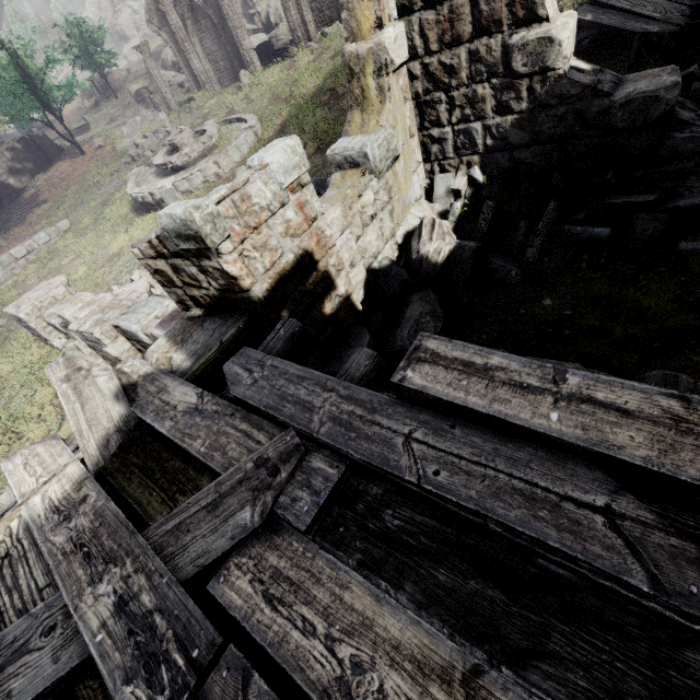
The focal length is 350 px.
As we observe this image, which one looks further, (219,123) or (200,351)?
(219,123)

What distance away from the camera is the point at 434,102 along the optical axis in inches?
210

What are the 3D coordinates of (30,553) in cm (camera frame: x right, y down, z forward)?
(-178, 113, 194)

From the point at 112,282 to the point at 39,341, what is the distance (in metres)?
2.97

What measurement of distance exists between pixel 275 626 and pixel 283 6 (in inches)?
1047

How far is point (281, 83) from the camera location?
17.1 m

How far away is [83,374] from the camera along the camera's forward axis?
2.71 m

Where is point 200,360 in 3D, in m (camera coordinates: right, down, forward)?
(-1.22, 0.08, 2.86)

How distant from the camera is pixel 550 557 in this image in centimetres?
121

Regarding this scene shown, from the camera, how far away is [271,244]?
10.1 feet

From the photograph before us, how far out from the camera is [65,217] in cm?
1933

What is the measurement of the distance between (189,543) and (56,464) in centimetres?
151

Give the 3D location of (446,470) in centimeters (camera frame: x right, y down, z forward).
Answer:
(42, 52, 151)

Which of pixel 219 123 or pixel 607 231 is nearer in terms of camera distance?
pixel 607 231

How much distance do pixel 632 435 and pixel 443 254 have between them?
164 inches

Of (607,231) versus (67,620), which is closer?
(67,620)

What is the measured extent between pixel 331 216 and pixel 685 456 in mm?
3561

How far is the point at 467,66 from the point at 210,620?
21.2ft

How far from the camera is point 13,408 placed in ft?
31.0

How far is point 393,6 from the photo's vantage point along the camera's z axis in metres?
4.67

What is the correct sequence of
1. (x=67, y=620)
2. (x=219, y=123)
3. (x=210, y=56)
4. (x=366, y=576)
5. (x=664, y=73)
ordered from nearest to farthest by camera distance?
(x=366, y=576) → (x=67, y=620) → (x=664, y=73) → (x=219, y=123) → (x=210, y=56)

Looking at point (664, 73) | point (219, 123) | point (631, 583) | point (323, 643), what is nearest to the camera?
point (631, 583)

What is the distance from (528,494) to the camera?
4.42 ft
